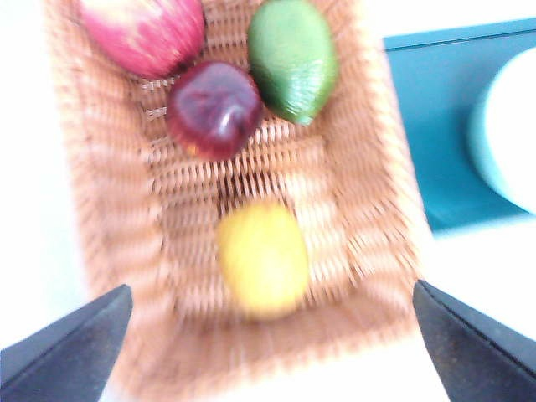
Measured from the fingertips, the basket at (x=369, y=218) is fourteen centimetres away.
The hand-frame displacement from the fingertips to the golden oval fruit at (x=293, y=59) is one centimetre right, seven centimetres up and fourteen centimetres forward.
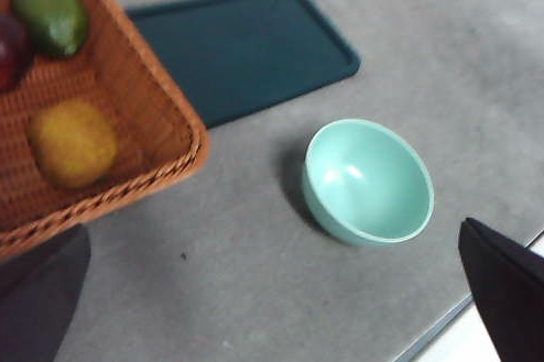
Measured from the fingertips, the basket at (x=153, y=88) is thirty-one centimetres away.
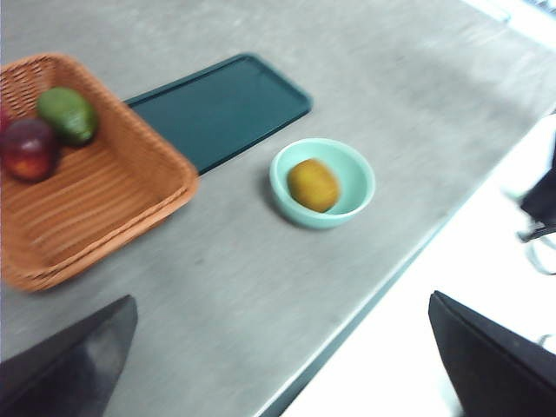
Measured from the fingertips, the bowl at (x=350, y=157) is thirty-nine centimetres away.
